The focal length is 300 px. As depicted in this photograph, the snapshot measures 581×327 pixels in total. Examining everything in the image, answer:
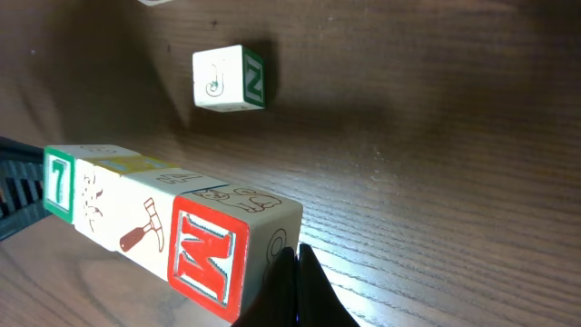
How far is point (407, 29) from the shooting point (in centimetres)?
15.1

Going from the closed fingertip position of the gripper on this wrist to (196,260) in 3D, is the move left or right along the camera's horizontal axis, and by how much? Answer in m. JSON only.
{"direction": "left", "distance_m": 0.025}

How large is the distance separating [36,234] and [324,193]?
257mm

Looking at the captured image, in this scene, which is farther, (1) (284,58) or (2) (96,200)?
(1) (284,58)

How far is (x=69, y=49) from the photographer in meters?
0.228

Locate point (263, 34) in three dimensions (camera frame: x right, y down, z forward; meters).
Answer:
(-0.014, -0.076, 0.176)

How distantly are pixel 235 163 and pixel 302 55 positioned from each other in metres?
0.076

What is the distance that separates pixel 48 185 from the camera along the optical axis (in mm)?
130

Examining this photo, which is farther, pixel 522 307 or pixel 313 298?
pixel 522 307

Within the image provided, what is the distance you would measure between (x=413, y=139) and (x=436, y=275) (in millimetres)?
72

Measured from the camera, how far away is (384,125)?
0.516ft

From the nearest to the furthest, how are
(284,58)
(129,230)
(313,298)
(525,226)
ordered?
(313,298)
(129,230)
(525,226)
(284,58)

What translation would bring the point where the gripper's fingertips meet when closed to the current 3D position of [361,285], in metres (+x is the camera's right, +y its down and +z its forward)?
(0.042, 0.035, 0.071)

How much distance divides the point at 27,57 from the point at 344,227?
28.9cm

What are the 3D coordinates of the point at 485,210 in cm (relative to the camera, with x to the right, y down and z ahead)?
(9.8, 2.4, 14.4)

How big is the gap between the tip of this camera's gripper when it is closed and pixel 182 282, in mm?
32

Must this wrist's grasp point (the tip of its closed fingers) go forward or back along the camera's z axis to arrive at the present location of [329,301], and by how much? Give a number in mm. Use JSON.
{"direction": "back", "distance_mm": 31}

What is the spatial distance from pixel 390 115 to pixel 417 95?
0.053 ft

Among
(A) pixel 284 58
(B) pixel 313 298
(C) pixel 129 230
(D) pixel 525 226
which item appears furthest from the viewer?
(A) pixel 284 58

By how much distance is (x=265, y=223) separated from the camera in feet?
0.273

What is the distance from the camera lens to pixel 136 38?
0.677 feet

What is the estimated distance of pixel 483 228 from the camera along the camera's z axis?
0.475ft

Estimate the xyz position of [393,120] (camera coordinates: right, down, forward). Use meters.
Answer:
(0.056, -0.022, 0.156)

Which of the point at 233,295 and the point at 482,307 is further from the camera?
the point at 482,307

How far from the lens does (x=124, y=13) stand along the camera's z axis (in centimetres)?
20.9

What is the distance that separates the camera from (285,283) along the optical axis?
7.0 cm

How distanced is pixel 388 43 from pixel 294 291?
0.137 m
